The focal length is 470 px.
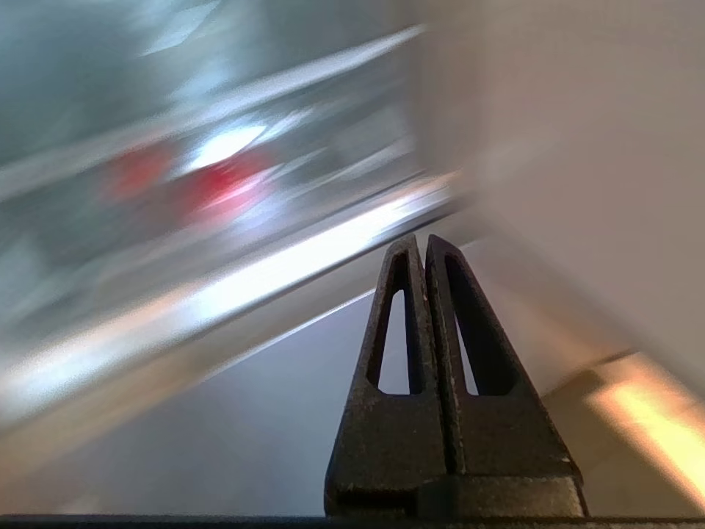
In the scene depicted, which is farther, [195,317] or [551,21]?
[195,317]

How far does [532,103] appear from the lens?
361mm

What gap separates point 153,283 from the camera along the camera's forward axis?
1.681 ft

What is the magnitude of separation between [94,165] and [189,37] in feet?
0.47

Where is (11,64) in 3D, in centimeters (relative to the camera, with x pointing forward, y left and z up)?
(36.8, 25.3, 14.9)

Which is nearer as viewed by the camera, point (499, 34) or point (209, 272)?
point (499, 34)

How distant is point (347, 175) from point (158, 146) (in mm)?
202

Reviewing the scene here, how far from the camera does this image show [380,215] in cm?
55.6

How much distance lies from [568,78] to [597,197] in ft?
0.29

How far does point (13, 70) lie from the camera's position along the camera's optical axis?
0.37 m

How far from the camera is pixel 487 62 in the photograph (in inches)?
15.23

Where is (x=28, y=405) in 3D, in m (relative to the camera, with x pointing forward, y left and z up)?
(0.510, 0.336, -0.146)

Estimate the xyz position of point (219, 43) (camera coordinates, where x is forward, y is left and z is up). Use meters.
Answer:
(0.415, 0.113, 0.190)

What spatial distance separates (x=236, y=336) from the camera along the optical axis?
51.0 cm

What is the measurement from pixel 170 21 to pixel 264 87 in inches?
3.76

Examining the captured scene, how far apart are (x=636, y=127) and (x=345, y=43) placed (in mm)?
281

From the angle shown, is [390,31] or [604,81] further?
[390,31]

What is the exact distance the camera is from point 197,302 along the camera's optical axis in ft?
1.72

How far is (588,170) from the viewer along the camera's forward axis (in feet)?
1.10

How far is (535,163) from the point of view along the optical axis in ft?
1.28

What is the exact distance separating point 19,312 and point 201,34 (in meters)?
0.31
